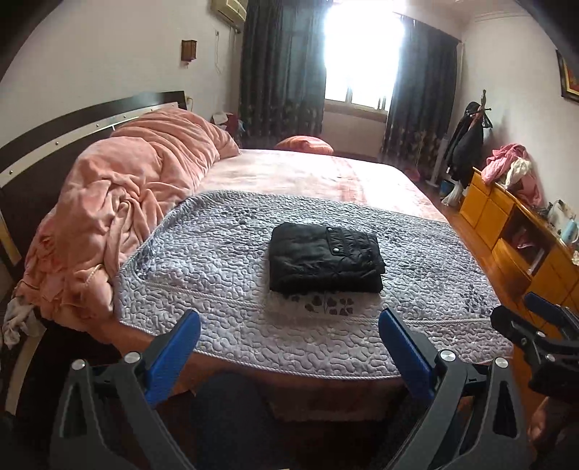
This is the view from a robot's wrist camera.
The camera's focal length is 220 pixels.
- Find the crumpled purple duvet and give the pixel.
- This photo doesn't show any crumpled purple duvet.
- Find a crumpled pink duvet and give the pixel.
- (133, 195)
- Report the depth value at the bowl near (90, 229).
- No bowl in view, so I can't say.
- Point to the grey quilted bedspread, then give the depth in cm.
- (216, 260), 65.0cm
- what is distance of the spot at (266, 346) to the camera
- 46.8cm
